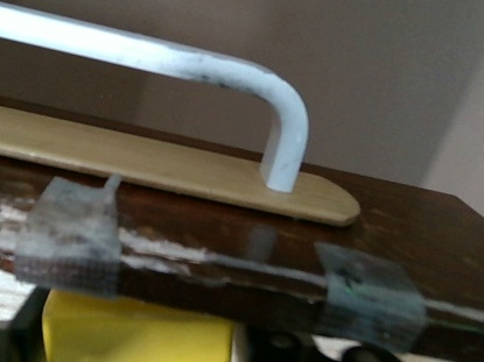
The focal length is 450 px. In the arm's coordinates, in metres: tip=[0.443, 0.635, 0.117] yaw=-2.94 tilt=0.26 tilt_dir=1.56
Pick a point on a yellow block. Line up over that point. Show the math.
Yellow block: at (127, 355)
Going straight down, the gripper lands at: (173, 159)
Error right in the image ≈ 0.000 m
Error up in the image ≈ 0.022 m (measured in the arm's xy plane; from this camera angle, the point appears below the landing spot)
Image right, in the arm's axes = (cos(yaw), sin(yaw)) = (cos(-2.94), sin(-2.94)) = (-0.980, -0.200)
Image up, in the arm's axes = (-sin(yaw), cos(yaw)) = (0.200, -0.980)
Move = error right · image right + error up · image up = 0.000 · (-0.980, -0.200) + 0.022 · (0.200, -0.980) = (0.004, -0.022) m
Target = tip + move = (0.443, 0.635) + (0.004, -0.022) = (0.447, 0.613) m
Distance to move = √(0.004² + (-0.022)²) = 0.022 m
Lined up before the move (within 0.02 m)? 0.022 ≥ 0.02, so no
